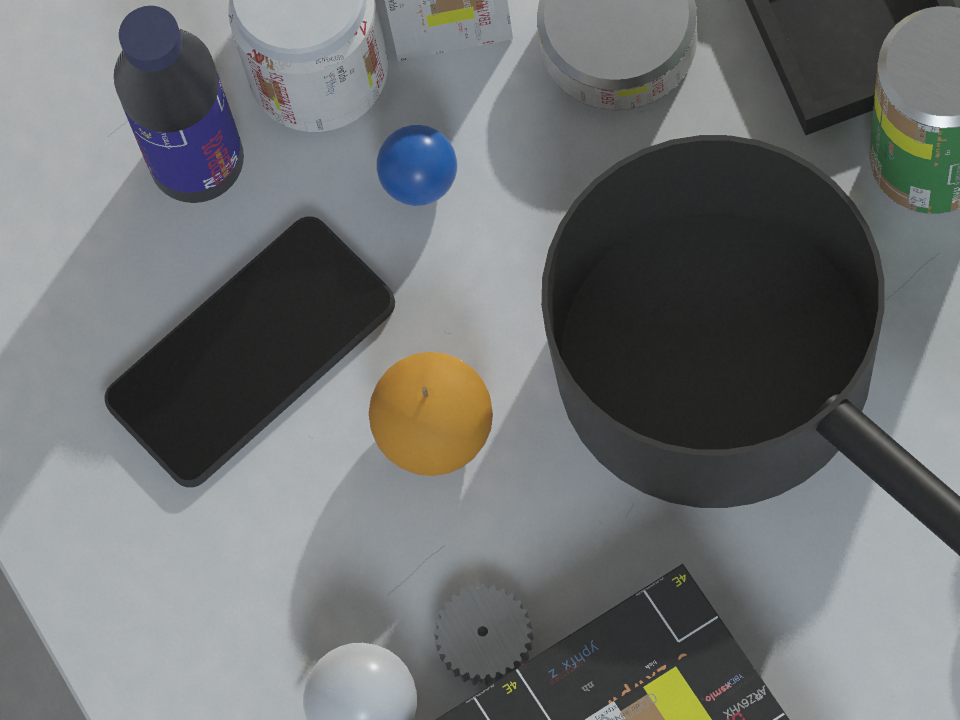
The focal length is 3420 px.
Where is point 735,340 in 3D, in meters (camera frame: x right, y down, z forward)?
(0.133, -0.010, 1.777)

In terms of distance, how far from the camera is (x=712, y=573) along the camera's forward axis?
1740 millimetres

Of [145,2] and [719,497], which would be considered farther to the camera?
[145,2]

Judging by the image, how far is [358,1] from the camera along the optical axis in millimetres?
1751

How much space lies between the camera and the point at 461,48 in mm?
1847

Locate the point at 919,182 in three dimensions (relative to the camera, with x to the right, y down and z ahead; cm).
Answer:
(22.6, -9.1, 175.6)

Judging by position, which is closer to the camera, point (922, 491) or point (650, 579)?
point (922, 491)

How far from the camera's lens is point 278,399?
1780 mm

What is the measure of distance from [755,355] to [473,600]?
19.7 cm

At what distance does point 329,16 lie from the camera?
5.739 ft

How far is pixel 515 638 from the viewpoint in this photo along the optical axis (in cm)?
172.1

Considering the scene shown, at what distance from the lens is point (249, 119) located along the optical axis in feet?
6.050

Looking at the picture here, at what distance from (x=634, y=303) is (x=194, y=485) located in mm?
248

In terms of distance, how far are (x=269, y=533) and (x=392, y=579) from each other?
0.069 meters

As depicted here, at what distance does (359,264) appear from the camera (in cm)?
180.2

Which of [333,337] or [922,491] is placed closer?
[922,491]

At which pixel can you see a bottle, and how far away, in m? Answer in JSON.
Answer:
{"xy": [176, 107], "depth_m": 1.721}

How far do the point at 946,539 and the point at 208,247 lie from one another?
0.439 metres
